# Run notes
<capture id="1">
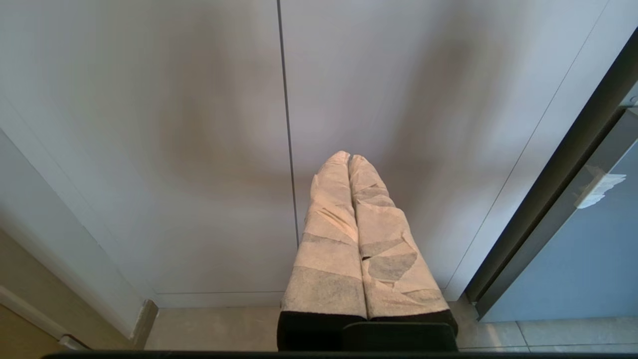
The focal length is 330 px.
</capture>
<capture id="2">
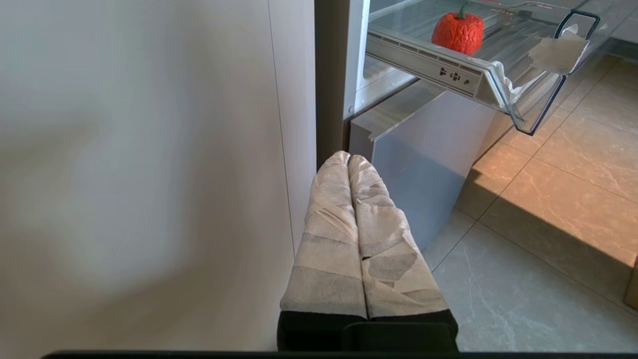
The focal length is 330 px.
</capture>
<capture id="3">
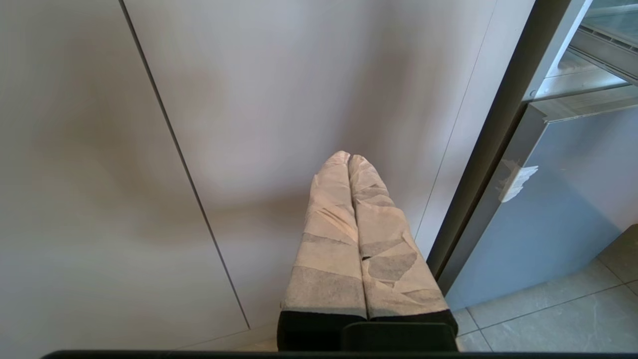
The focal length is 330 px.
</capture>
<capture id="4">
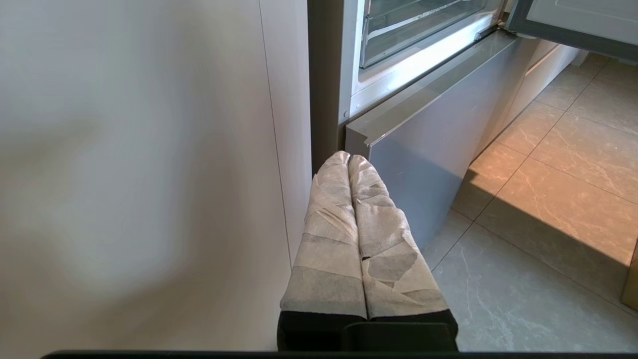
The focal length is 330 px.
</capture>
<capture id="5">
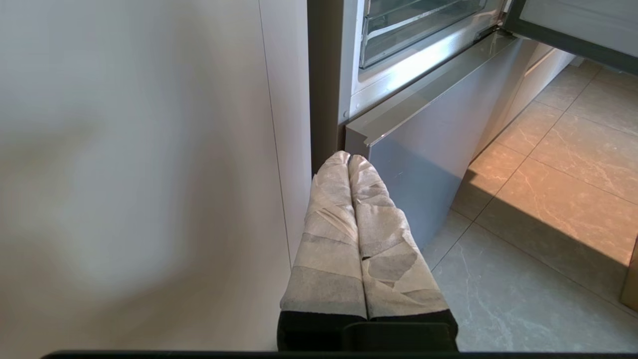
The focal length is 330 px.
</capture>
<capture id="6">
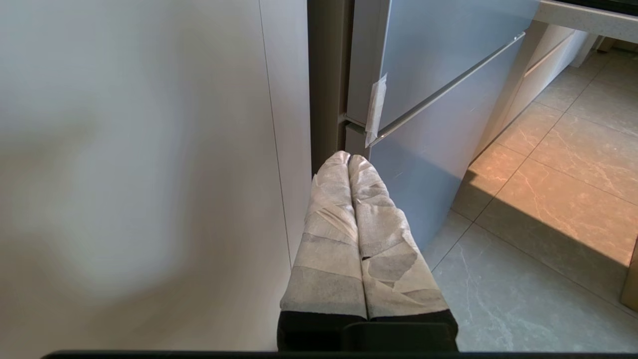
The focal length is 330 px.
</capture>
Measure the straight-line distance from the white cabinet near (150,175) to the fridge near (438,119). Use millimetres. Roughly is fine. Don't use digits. five hundred twelve millimetres
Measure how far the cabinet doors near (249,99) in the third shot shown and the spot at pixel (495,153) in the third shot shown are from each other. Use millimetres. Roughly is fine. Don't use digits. four hundred eighty-five millimetres
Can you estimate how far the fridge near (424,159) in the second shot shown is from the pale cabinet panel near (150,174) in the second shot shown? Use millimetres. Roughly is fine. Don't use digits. five hundred twenty-two millimetres
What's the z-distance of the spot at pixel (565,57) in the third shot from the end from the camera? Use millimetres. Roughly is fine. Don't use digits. one thousand nine hundred eighty-eight millimetres
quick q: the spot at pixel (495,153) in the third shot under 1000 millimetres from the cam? yes
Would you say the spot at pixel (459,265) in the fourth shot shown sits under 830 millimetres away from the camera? no
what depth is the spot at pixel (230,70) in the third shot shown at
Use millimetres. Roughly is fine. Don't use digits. three hundred ninety millimetres
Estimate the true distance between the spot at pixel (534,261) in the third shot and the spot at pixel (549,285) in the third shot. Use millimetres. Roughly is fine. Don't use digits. three hundred sixteen millimetres
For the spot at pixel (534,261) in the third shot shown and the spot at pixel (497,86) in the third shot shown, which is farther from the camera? the spot at pixel (534,261) in the third shot shown
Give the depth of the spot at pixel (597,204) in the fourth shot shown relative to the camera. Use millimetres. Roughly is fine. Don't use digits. one thousand four hundred eleven millimetres
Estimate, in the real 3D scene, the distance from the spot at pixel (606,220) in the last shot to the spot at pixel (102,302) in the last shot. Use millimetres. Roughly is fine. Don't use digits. one thousand seven hundred fifty-six millimetres
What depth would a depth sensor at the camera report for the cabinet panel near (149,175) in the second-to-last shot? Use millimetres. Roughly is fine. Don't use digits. three hundred twenty-three millimetres
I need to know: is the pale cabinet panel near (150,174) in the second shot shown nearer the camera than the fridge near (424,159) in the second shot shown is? yes
